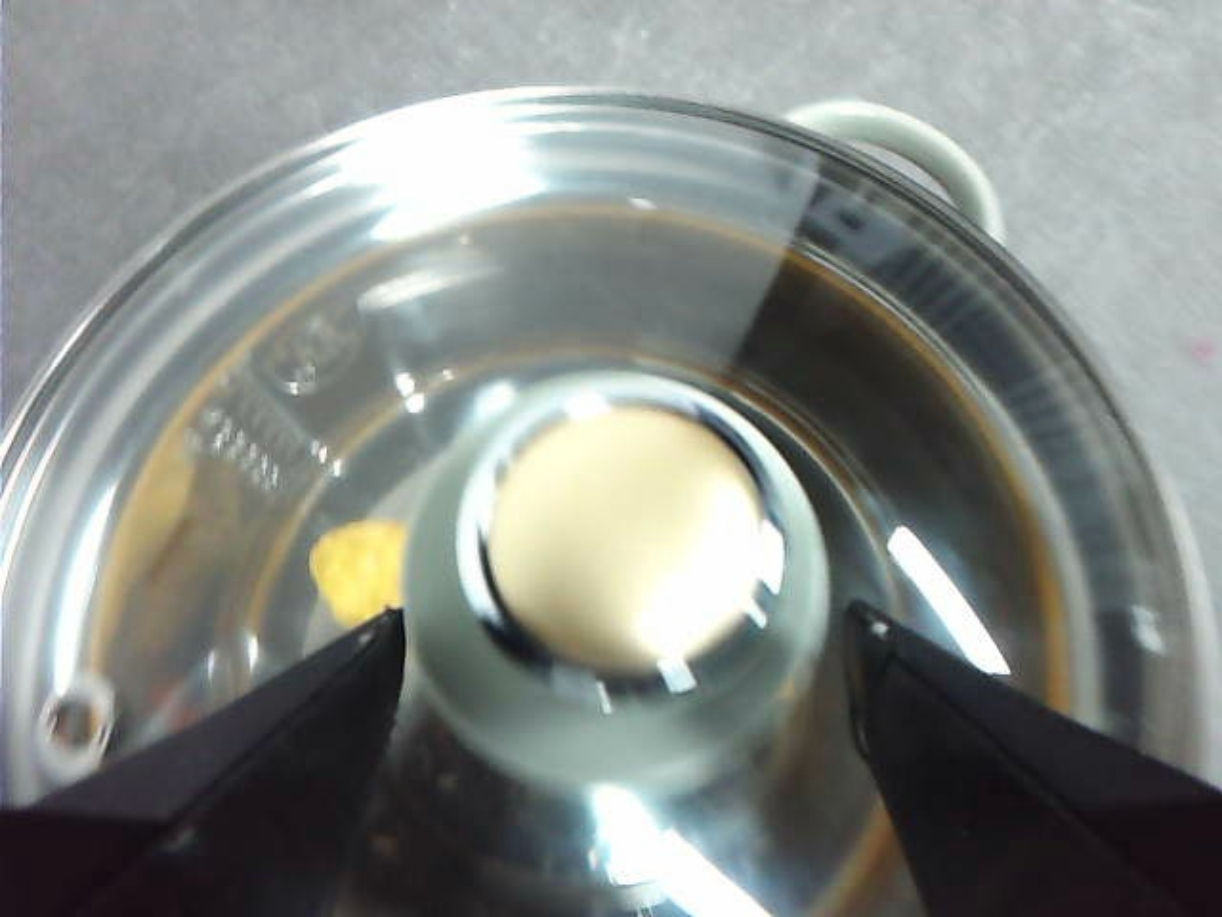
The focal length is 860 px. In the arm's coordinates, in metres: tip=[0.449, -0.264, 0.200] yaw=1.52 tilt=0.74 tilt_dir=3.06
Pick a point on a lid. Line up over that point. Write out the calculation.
Lid: pixel (329, 400)
Going straight down, the gripper lands at: (624, 635)
Offset right in the image ≈ -0.072 m
Offset up in the image ≈ 0.069 m
Image right, in the arm's axes = (cos(yaw), sin(yaw)) = (cos(1.52), sin(1.52)) = (0.051, 0.999)
Image up, in the arm's axes = (-sin(yaw), cos(yaw)) = (-0.999, 0.051)
Move = offset right · image right + offset up · image up = -0.072 · (0.051, 0.999) + 0.069 · (-0.999, 0.051) = (-0.073, -0.068) m
New position = tip + move = (0.449, -0.264) + (-0.073, -0.068) = (0.376, -0.332) m
Length of the move = √((-0.073)² + (-0.068)²) = 0.100 m
Lined up already (within 0.02 m)? 0.100 ≥ 0.02, so no
